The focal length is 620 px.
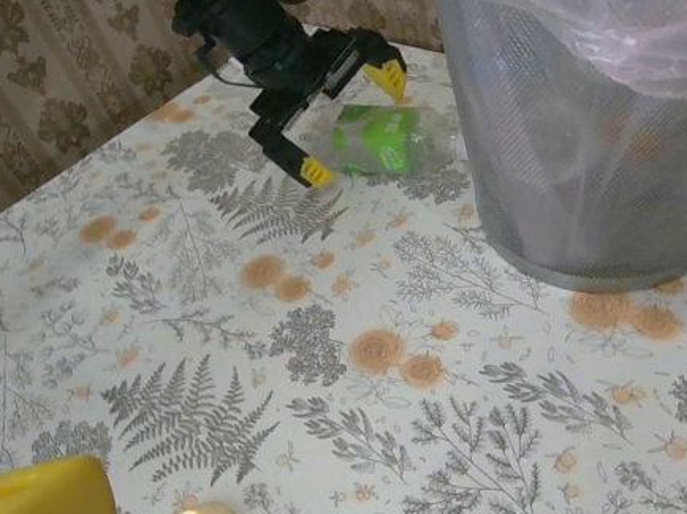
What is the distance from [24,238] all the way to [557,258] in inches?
22.06

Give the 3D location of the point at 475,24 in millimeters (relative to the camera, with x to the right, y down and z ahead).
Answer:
(73, -128, 333)

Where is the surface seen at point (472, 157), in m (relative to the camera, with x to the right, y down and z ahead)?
(0.093, -0.072, 0.437)

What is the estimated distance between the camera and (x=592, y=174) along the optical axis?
0.371 meters

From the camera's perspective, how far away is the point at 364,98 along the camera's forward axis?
28.88 inches

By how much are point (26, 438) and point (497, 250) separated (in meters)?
0.401

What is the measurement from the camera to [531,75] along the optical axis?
1.094 feet

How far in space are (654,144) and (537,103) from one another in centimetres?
7.4

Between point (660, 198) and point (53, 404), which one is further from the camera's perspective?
point (53, 404)

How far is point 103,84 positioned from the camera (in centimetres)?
84.9

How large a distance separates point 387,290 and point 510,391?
140mm

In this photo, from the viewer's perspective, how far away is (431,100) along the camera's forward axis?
0.698m

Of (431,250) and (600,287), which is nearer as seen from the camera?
(600,287)

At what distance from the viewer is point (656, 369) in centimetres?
40.3

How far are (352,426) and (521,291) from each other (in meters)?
0.168

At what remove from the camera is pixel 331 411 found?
0.450 m

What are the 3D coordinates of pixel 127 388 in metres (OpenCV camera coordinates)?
(-0.171, 0.105, 0.514)

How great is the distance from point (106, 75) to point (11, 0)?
0.137 meters

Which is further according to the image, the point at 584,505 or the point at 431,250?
the point at 431,250

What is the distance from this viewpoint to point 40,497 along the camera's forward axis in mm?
82

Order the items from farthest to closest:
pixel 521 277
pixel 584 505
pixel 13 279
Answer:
pixel 13 279, pixel 521 277, pixel 584 505

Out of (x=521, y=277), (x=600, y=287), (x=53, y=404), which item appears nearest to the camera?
(x=600, y=287)

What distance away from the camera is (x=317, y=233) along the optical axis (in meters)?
0.586
